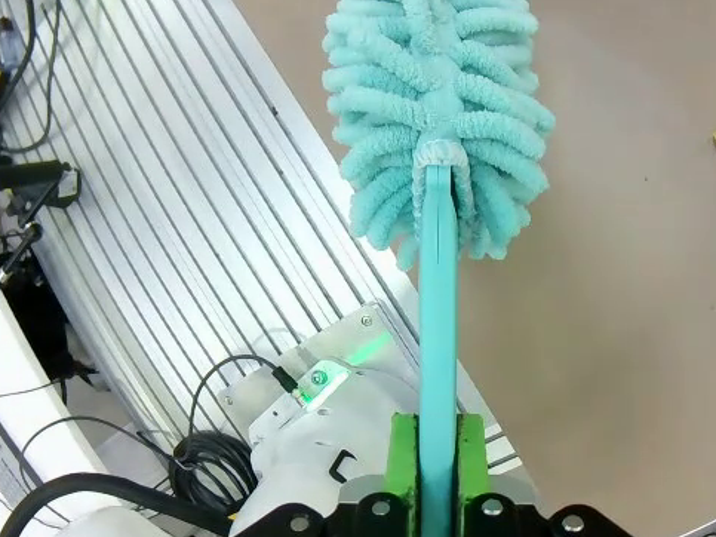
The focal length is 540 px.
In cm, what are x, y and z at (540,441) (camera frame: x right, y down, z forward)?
(13.8, 13.2, 37.7)

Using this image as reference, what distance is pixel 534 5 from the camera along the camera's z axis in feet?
1.02

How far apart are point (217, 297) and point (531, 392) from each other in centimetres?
37.4

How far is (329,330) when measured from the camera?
22.05 inches

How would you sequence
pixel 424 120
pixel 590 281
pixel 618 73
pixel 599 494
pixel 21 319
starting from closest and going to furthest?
pixel 424 120
pixel 618 73
pixel 590 281
pixel 599 494
pixel 21 319

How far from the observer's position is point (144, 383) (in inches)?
26.51

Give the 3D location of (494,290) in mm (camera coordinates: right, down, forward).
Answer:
(94, 15, 363)

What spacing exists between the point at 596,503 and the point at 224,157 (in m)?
0.49

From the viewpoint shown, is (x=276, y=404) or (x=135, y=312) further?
(x=135, y=312)

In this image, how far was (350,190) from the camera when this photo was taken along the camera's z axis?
52.4 cm

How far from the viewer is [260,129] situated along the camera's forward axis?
0.54 meters

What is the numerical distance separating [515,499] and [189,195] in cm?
55.0

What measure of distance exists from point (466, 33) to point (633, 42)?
0.787ft

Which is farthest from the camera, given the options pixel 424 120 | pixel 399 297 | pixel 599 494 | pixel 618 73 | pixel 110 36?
pixel 110 36

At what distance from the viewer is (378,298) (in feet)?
1.76

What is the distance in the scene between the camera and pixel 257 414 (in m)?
0.61

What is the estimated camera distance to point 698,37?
0.916ft

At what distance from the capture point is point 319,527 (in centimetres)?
9.8

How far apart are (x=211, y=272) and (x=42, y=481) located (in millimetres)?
427

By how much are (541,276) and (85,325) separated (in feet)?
2.02

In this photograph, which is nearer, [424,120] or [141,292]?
[424,120]

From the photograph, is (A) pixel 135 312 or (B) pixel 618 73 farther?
(A) pixel 135 312

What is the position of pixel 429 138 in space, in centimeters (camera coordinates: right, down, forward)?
(1.7, -3.2, 12.7)
